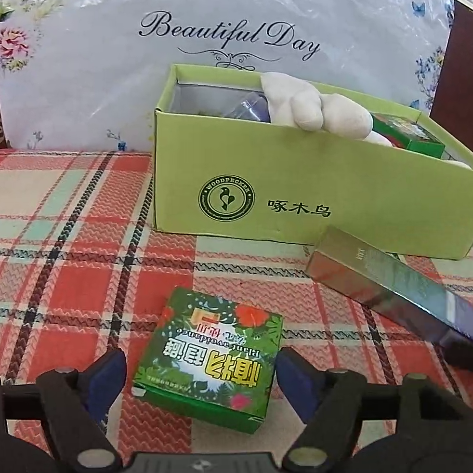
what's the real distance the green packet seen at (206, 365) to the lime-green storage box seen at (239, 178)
12.4 cm
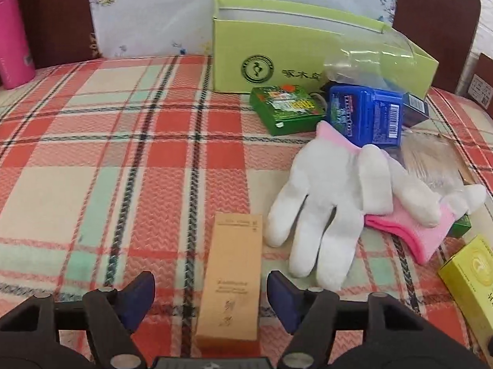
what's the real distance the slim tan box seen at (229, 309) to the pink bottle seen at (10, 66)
47.5 cm
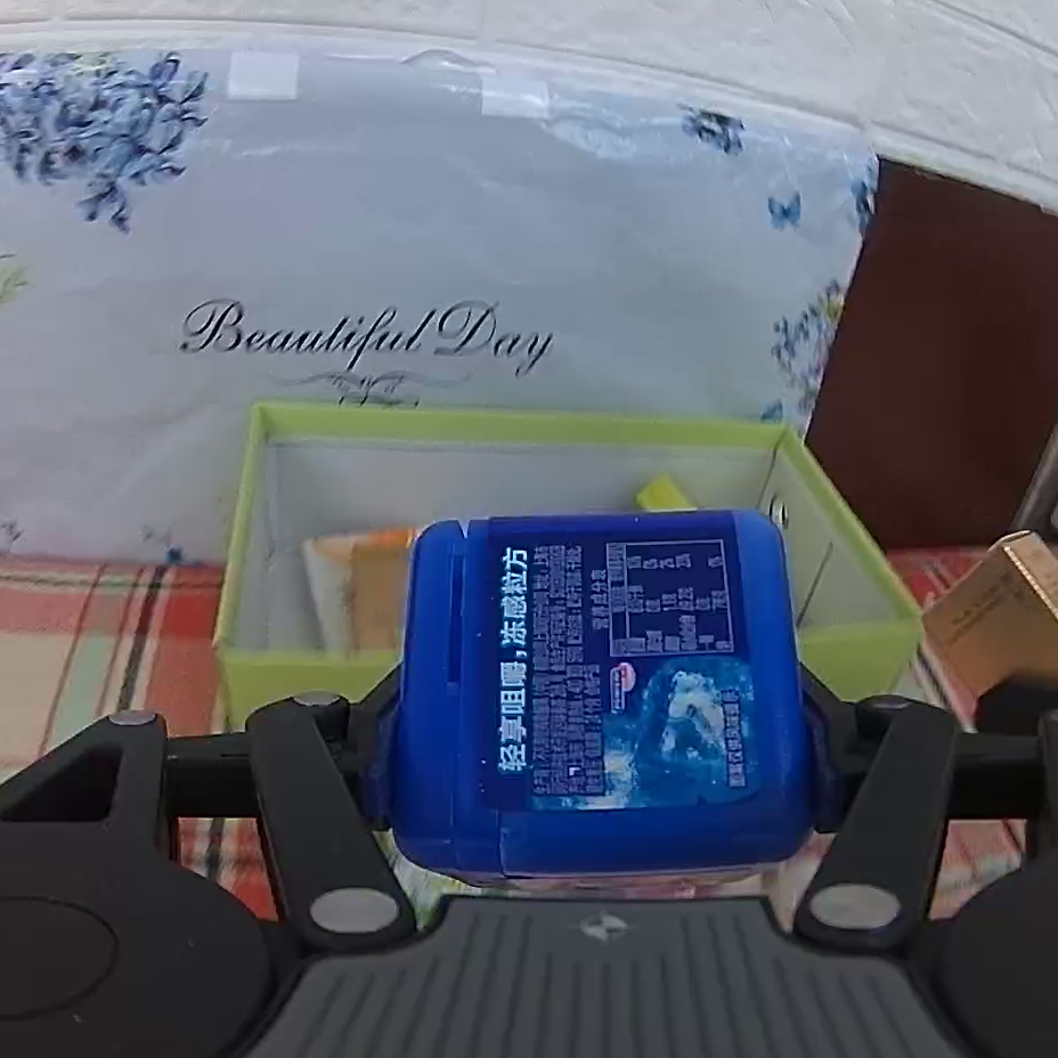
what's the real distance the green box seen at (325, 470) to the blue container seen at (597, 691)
32.4 cm
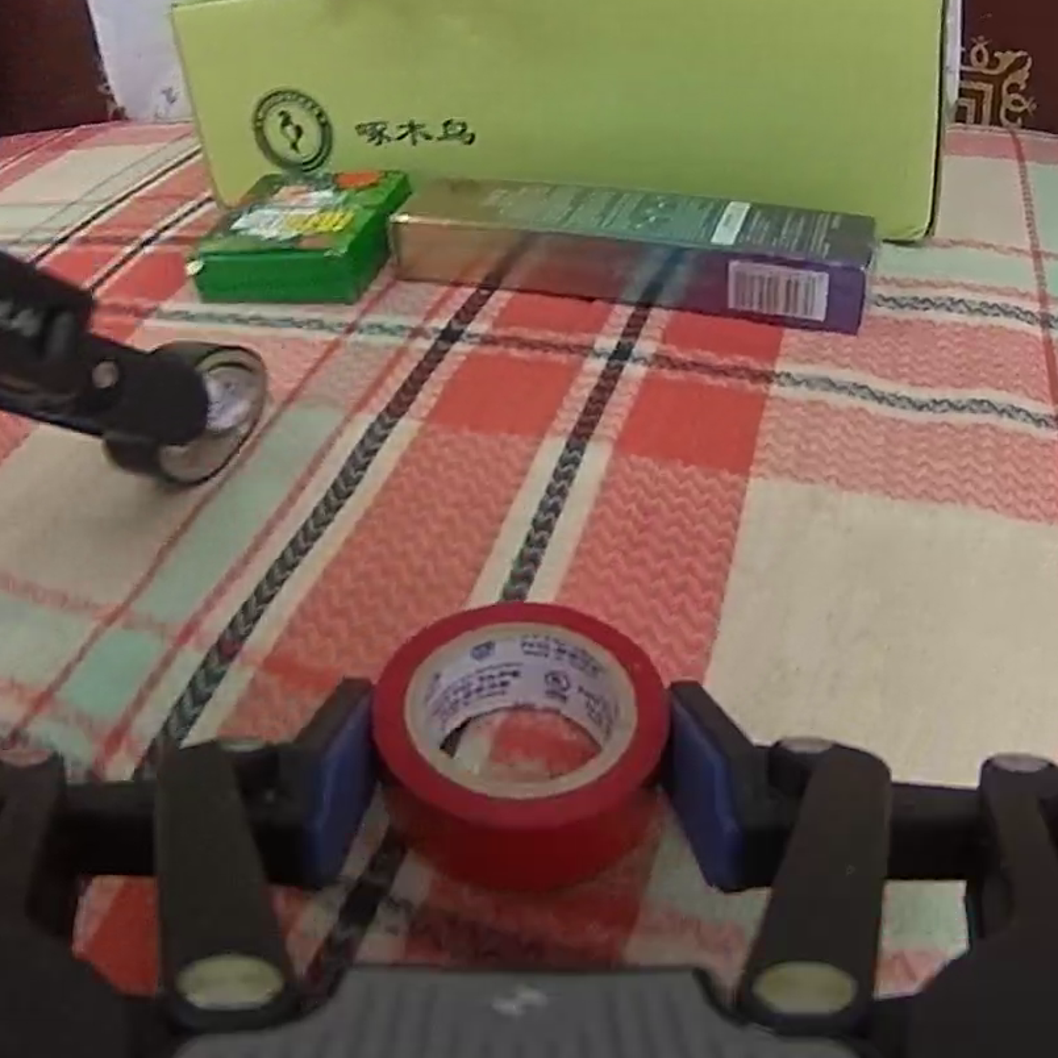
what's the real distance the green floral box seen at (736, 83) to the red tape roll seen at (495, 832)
24.2 cm
